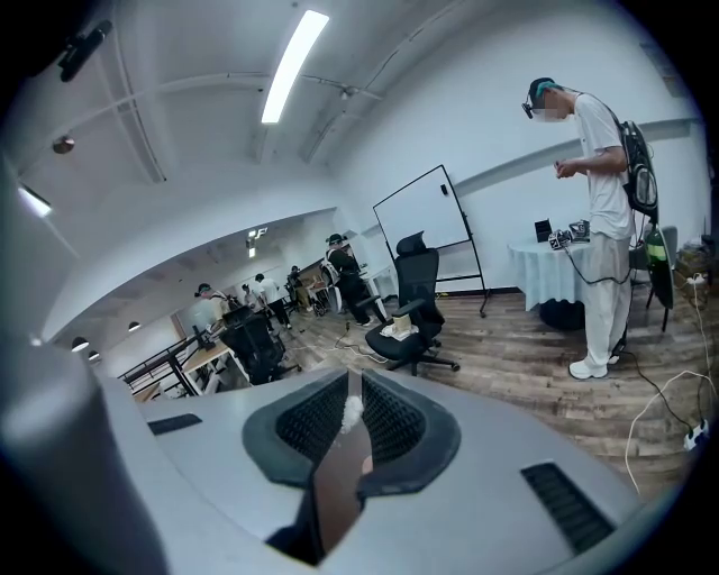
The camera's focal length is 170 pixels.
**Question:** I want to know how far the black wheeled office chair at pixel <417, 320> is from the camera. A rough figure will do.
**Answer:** 104 cm.

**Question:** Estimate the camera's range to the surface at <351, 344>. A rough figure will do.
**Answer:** 230 cm.

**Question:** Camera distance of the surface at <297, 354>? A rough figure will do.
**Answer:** 261 cm.

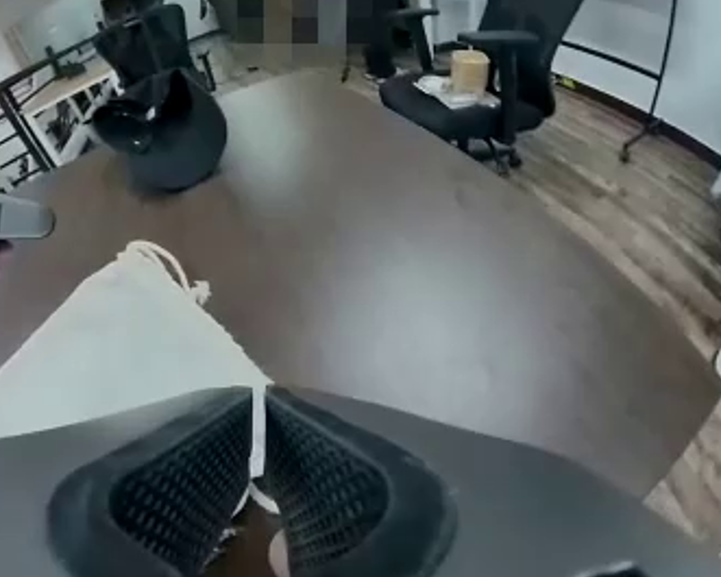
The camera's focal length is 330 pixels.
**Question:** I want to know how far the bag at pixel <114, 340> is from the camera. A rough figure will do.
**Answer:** 20 cm.

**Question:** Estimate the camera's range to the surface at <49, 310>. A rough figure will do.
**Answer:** 26 cm.

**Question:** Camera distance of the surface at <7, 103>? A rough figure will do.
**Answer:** 117 cm.

